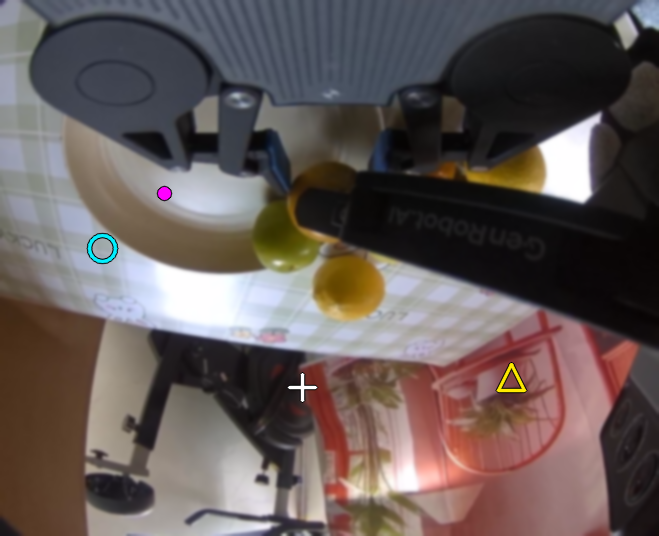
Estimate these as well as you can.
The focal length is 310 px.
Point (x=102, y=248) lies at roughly 8.7 inches from the camera.
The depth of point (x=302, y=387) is 47.5 inches.
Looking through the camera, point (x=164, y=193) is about 7.3 inches away.
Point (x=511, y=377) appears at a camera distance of 29.0 inches.
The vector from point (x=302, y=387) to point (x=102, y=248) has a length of 44.2 inches.
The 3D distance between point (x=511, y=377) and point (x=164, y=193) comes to 36.4 inches.
